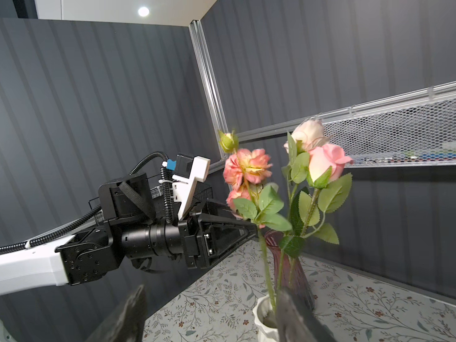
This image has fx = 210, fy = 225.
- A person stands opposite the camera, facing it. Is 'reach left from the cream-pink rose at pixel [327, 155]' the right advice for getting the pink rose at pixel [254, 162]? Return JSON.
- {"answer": "no"}
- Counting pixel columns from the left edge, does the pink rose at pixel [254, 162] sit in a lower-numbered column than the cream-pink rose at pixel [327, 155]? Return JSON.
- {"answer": "yes"}
